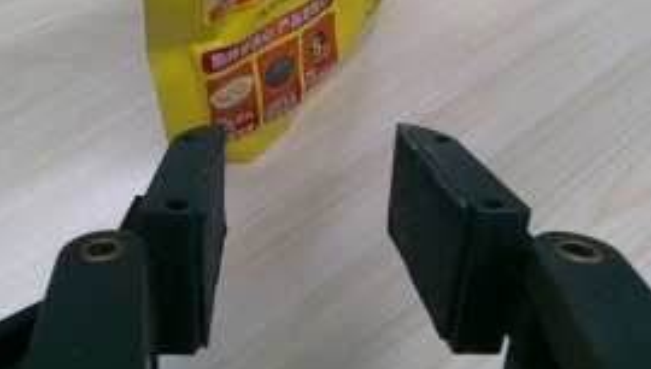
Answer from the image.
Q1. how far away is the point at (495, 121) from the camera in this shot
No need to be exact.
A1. 209 mm.

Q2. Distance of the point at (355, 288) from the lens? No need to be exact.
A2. 164 mm.

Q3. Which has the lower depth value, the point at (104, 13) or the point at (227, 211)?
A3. The point at (227, 211).

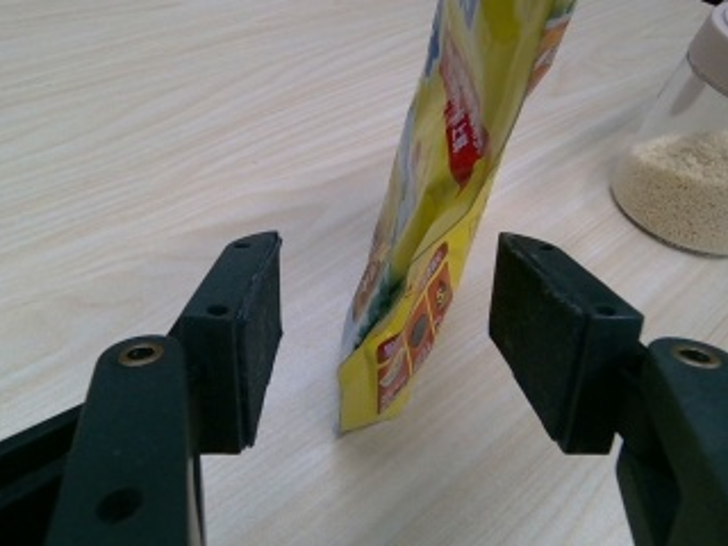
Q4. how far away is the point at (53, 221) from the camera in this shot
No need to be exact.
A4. 221 mm.

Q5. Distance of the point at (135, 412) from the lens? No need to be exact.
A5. 61 mm.

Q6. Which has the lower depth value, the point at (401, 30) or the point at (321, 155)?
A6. The point at (321, 155).

